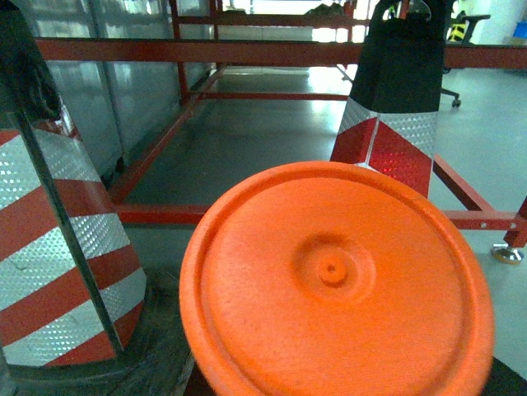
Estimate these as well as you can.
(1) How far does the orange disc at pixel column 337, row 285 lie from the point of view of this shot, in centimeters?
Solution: 6.6 centimeters
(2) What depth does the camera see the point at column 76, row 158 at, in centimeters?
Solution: 51.3 centimeters
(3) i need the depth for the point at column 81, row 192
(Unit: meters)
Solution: 0.517 meters
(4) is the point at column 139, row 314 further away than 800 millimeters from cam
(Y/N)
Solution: N
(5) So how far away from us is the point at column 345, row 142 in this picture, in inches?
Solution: 21.1 inches
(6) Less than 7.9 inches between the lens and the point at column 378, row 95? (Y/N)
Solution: N
